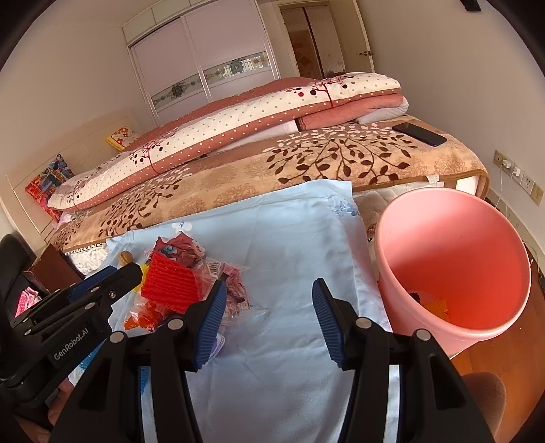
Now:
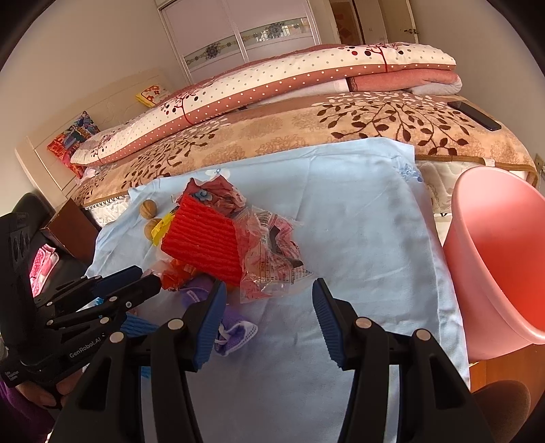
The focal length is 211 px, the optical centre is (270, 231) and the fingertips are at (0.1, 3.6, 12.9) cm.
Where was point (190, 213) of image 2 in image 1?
[160, 266]
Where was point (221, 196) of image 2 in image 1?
[184, 249]
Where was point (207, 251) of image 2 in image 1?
[174, 295]
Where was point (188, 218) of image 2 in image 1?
[158, 270]
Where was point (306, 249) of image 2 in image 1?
[251, 288]
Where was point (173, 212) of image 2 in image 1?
[146, 264]
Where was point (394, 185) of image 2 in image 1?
[327, 224]
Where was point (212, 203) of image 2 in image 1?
[177, 255]
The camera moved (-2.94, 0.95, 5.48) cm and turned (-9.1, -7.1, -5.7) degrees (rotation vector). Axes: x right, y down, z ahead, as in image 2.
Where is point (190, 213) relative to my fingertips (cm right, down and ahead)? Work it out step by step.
Match in image 1: (160, 266)
Lens distortion: too large to triangulate
Estimated depth ≈ 17.0 cm
Right of the camera ≈ -6.9 cm
Down from the camera ≈ -1.6 cm
Offset = (right, down, depth) − fingertips = (-6.9, -1.6, 17.0) − (0.1, 3.6, 12.9) = (-7.0, -5.2, 4.1) cm
Between the fingers? no
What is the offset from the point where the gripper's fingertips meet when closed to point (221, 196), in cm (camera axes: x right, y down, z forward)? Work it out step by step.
Match in image 1: (184, 249)
Lens distortion: too large to triangulate
Estimated depth ≈ 23.5 cm
Right of the camera ≈ -5.7 cm
Down from the camera ≈ -4.0 cm
Offset = (right, down, depth) − fingertips = (-5.7, -4.0, 23.5) − (0.1, 3.6, 12.9) = (-5.8, -7.6, 10.6) cm
Between the fingers? no
